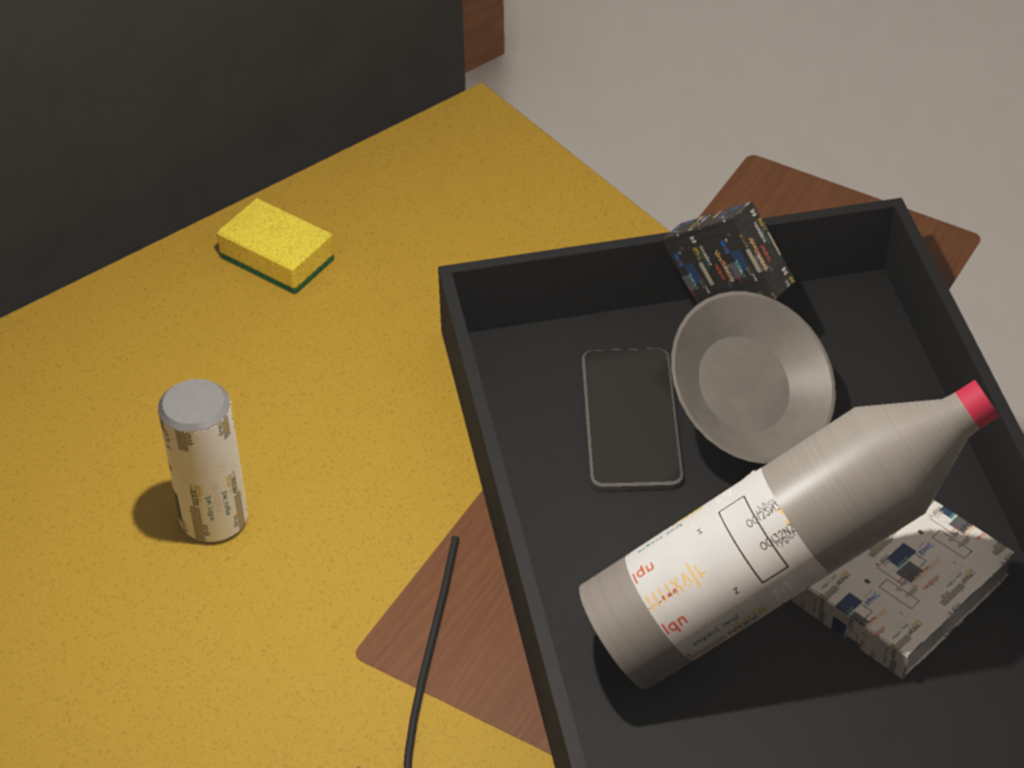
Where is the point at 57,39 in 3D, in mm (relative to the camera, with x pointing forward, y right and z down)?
(1688, -373, -283)

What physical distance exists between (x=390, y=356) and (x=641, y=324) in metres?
0.214

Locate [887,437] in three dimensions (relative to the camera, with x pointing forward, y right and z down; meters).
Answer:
(1.393, 0.254, 0.036)

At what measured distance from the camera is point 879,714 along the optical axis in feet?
4.816

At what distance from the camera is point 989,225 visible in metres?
3.082

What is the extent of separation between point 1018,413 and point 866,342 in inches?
45.67

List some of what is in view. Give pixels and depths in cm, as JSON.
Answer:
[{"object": "box", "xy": [728, 254], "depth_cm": 164.8}, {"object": "sponge", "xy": [275, 245], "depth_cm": 177.9}]

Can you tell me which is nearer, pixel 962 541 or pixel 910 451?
pixel 910 451

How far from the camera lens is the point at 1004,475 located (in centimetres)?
158.2

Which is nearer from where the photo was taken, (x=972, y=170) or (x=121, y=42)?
(x=121, y=42)

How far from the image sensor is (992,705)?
4.830ft

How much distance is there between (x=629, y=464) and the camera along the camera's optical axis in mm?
1625

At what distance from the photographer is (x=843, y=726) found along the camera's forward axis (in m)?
1.461

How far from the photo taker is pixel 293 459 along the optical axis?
164.8 centimetres

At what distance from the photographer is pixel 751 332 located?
1.643m

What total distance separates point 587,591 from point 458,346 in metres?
0.271

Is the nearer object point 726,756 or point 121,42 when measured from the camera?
point 726,756

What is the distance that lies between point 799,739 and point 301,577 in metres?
0.394
